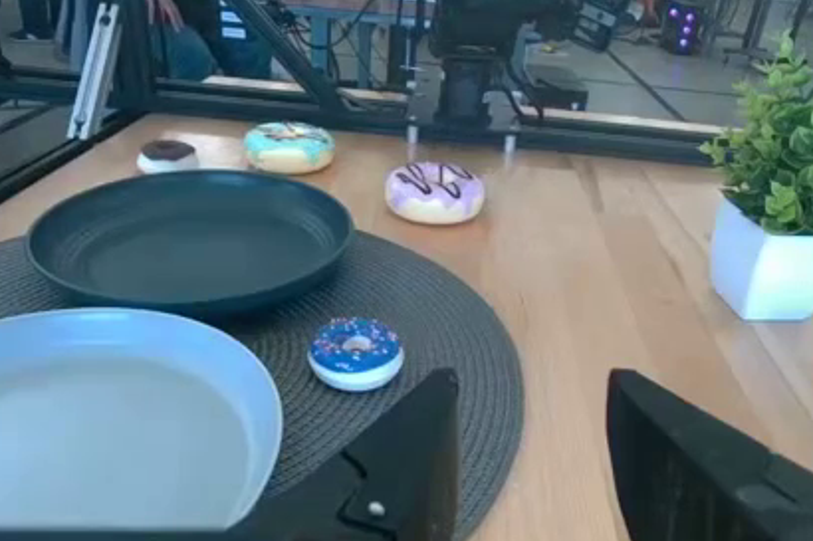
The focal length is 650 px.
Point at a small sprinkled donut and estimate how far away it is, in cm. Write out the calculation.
Location: (433, 189)
Edge pixels: (385, 194), (484, 194)
Size in pixels = 484 - 385 = 99 px
Actual size ≈ 8.1 cm
Distance = focal length · actual size / size in pixels = 650 · 8.1 / 99 = 53.2 cm
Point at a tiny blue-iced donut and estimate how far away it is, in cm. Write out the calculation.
Location: (353, 353)
Edge pixels: (310, 354), (403, 354)
Size in pixels = 403 - 310 = 93 px
Actual size ≈ 4.8 cm
Distance = focal length · actual size / size in pixels = 650 · 4.8 / 93 = 33.5 cm
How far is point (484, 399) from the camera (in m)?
0.34
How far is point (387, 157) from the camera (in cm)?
66.3
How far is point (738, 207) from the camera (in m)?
0.42
